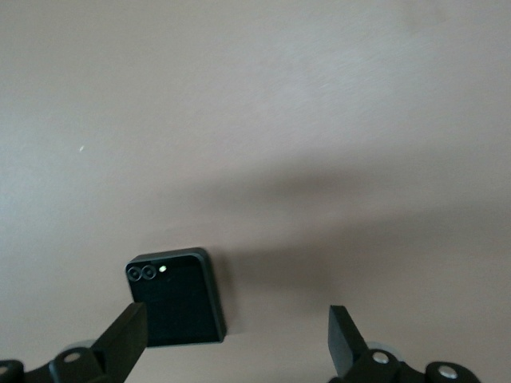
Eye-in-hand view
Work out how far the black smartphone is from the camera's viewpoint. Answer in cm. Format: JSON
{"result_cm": 25.6}
